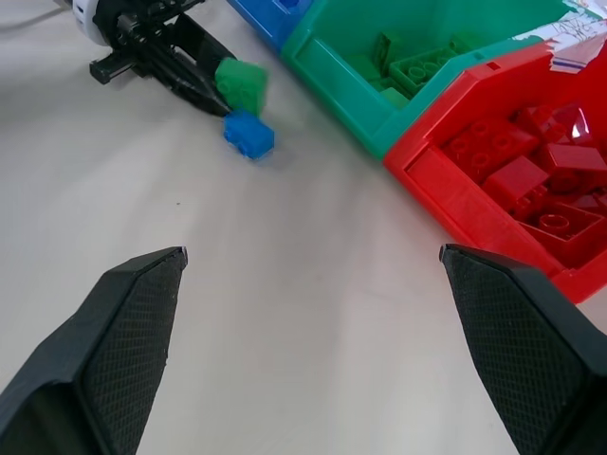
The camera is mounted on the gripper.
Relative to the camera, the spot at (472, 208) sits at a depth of 20.3 cm.
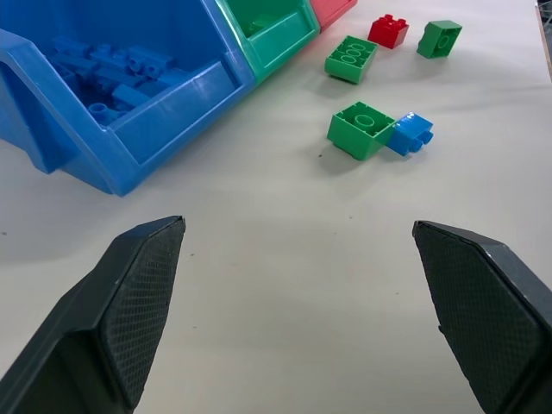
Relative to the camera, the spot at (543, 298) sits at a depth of 6.1 cm.
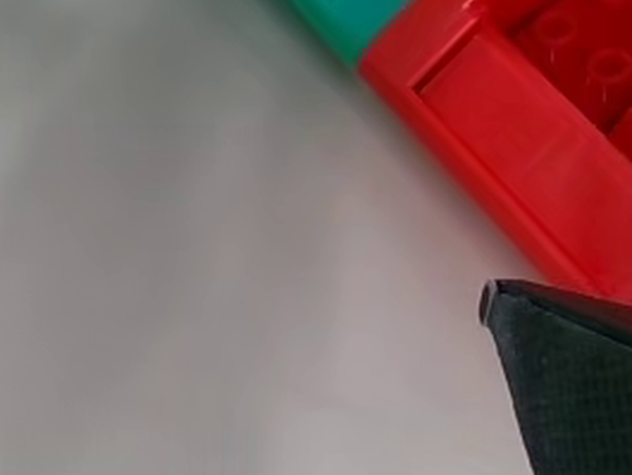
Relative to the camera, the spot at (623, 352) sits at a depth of 8.5 cm.
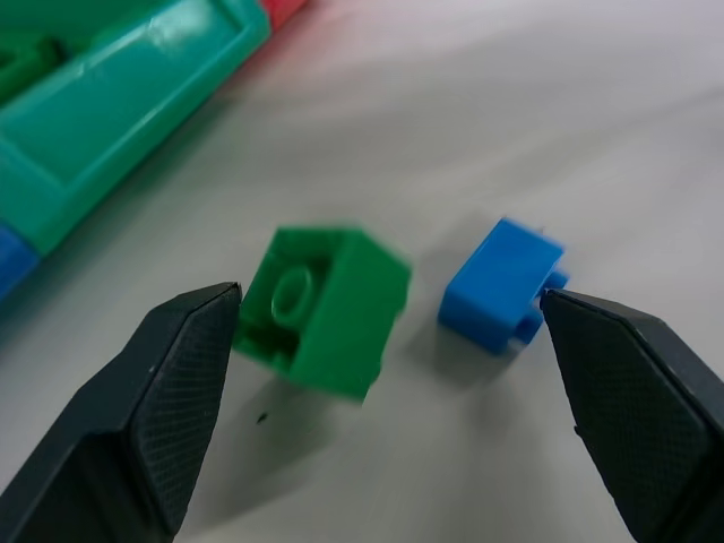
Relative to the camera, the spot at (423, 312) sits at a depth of 13.0 cm.
